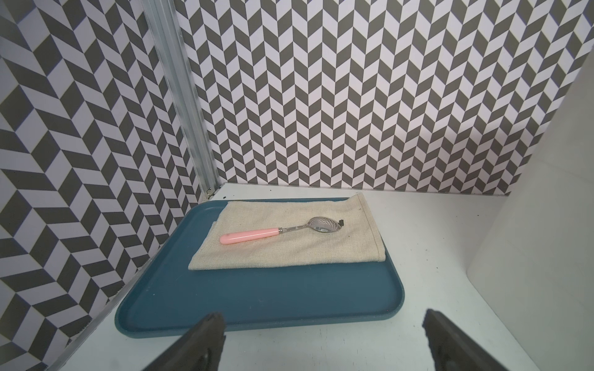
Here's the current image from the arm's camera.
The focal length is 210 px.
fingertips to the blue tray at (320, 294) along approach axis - 11 cm
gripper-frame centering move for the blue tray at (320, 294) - 1 cm right and 12 cm down
